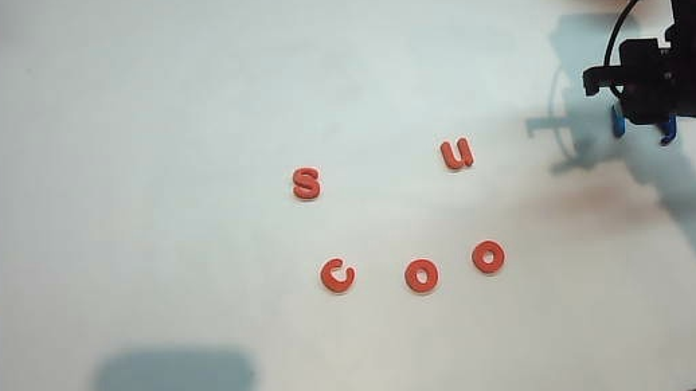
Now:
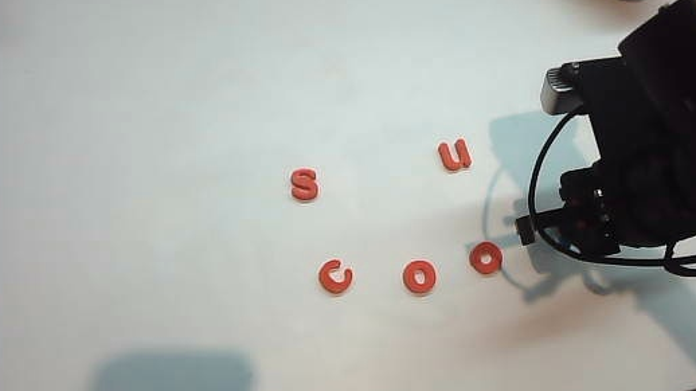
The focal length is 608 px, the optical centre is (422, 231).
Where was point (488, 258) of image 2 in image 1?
[490, 257]
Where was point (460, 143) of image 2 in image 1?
[462, 142]
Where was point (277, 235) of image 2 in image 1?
[278, 234]
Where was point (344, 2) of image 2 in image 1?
[346, 0]
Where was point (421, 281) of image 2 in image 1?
[423, 280]
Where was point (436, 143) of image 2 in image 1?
[437, 142]
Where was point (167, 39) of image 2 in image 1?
[168, 37]
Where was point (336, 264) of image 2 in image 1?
[338, 262]
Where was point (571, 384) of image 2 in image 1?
[573, 384]
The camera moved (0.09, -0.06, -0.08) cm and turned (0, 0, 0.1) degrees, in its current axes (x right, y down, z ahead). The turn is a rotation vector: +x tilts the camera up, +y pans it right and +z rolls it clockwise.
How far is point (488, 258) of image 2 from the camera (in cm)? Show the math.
Match in image 1: (490, 257)
Lens distortion: small
Corrected for the turn = (490, 257) rotated by (0, 0, -0.1) degrees = (490, 257)
Parallax in x = 490 - 488 = 2 px, too small to triangulate
Depth: about 47.3 cm
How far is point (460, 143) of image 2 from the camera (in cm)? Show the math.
Match in image 1: (462, 142)
Lens distortion: small
Corrected for the turn = (462, 142) rotated by (0, 0, -0.1) degrees = (462, 142)
Parallax in x = 462 - 460 = 2 px, too small to triangulate
Depth: about 49.5 cm
